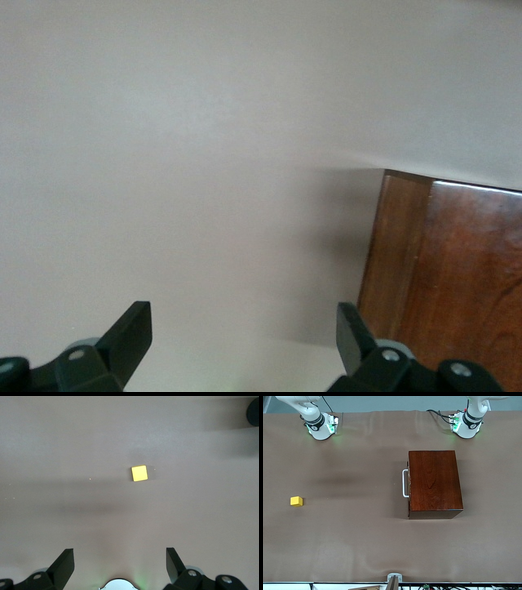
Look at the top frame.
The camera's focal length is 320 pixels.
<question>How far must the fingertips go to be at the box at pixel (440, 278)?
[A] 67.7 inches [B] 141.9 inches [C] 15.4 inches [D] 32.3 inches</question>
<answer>C</answer>
